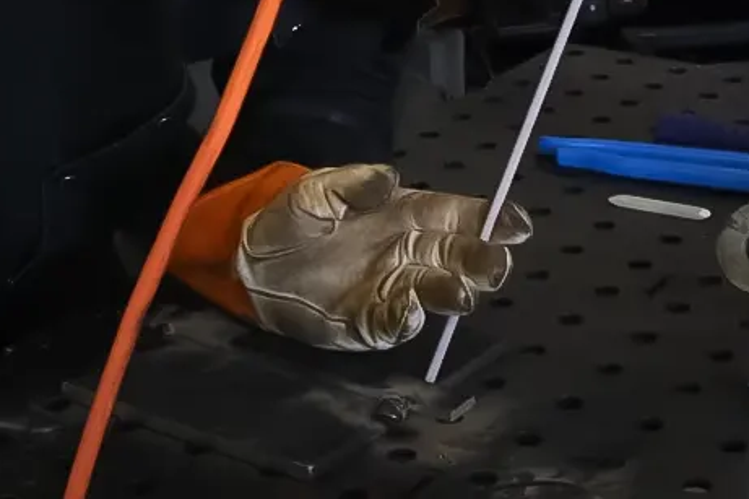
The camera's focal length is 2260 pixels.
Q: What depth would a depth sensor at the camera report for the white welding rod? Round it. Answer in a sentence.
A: Seen from the camera, the white welding rod lies at a depth of 1.3m.
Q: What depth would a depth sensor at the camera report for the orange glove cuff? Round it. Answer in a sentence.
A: Seen from the camera, the orange glove cuff lies at a depth of 1.4m.
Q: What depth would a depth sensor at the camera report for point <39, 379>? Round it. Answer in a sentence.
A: Seen from the camera, point <39, 379> lies at a depth of 1.3m.
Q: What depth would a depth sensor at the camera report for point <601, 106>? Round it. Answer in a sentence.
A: Seen from the camera, point <601, 106> lies at a depth of 1.7m.
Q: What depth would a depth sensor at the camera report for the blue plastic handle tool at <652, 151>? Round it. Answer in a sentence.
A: Seen from the camera, the blue plastic handle tool at <652, 151> lies at a depth of 1.6m.
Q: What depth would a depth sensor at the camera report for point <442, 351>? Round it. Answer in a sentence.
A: Seen from the camera, point <442, 351> lies at a depth of 1.3m.
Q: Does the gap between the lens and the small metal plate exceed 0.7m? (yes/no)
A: yes
